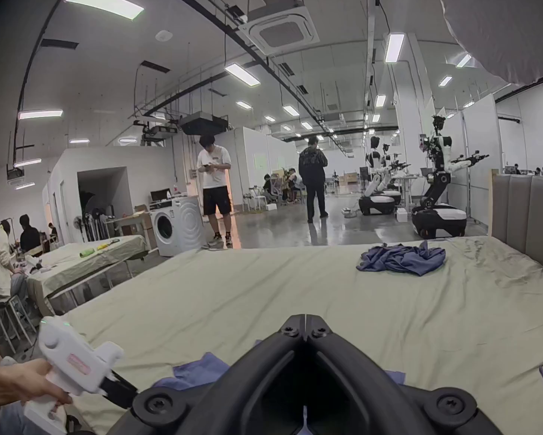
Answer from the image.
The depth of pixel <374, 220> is 135.5 inches.
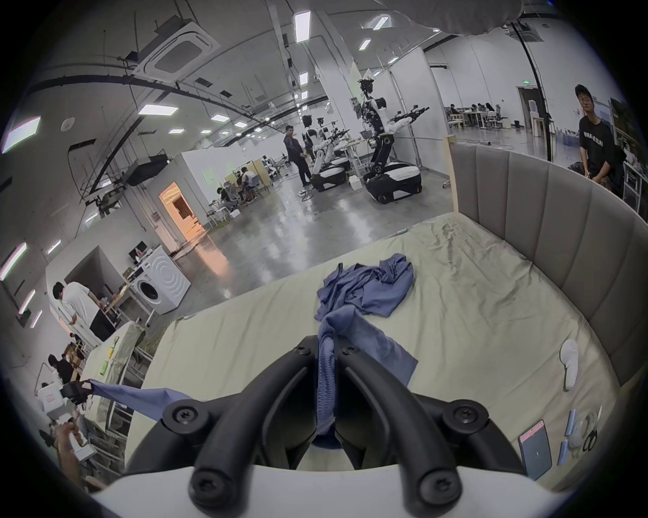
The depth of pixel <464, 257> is 22.8 inches.
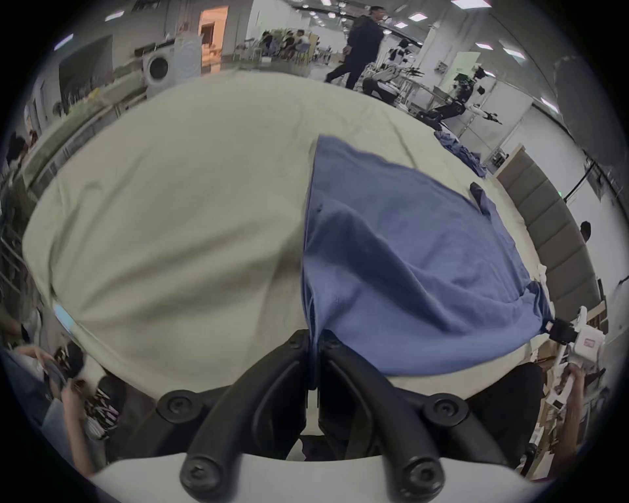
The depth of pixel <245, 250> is 6.0 inches.
